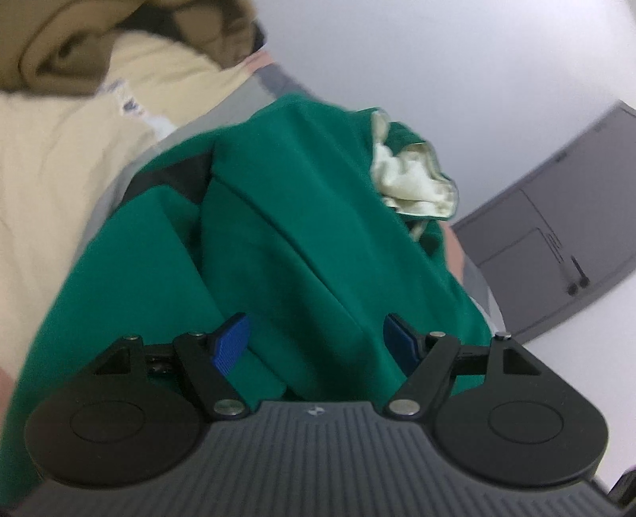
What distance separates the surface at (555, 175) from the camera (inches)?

49.8

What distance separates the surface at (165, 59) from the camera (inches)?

10.8

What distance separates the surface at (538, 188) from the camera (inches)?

52.5

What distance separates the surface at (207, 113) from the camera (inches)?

11.4

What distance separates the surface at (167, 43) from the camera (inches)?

11.5

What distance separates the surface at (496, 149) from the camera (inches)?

54.1

